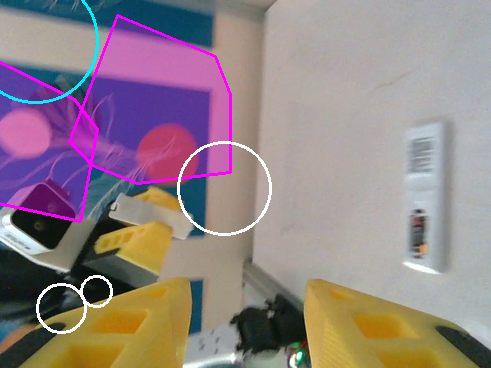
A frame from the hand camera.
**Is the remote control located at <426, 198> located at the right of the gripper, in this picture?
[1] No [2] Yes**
2

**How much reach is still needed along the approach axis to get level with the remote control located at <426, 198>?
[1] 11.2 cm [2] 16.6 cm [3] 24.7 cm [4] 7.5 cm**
3

